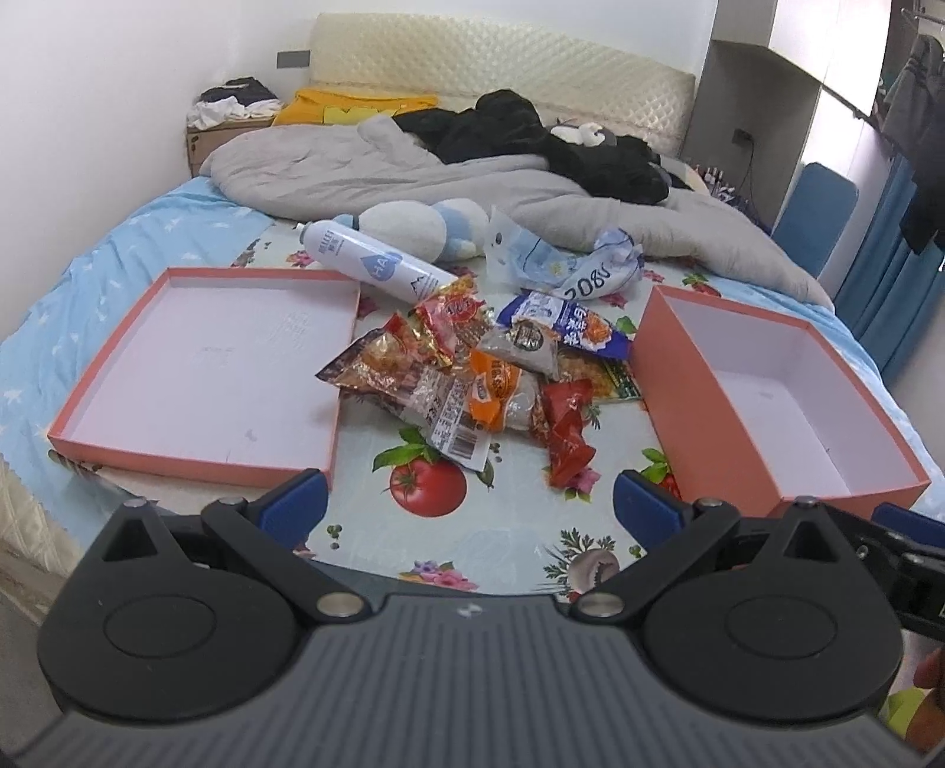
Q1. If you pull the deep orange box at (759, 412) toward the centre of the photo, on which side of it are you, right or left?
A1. left

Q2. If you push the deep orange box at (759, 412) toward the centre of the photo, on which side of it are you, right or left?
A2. right

